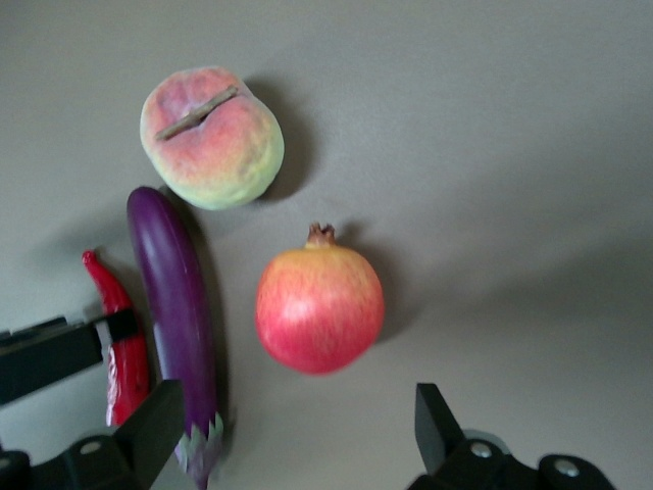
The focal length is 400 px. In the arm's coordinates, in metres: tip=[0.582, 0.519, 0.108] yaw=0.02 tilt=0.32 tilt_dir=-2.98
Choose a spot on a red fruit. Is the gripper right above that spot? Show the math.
Red fruit: pixel (318, 307)
Going straight down, the gripper lands at: (335, 346)
Error right in the picture ≈ -0.009 m
Error up in the picture ≈ 0.021 m
Picture right, in the arm's axes = (cos(yaw), sin(yaw)) = (cos(0.02), sin(0.02)) = (1.000, 0.020)
Picture up, in the arm's axes = (-sin(yaw), cos(yaw)) = (-0.020, 1.000)
Move = error right × picture right + error up × picture up = -0.009 × (1.000, 0.020) + 0.021 × (-0.020, 1.000) = (-0.009, 0.021) m
Goal = tip + move = (0.582, 0.519) + (-0.009, 0.021) = (0.573, 0.540) m
Length of the move = √((-0.009)² + 0.021²) = 0.023 m
Lined up (within 0.02 m)? 0.023 ≥ 0.02, so no
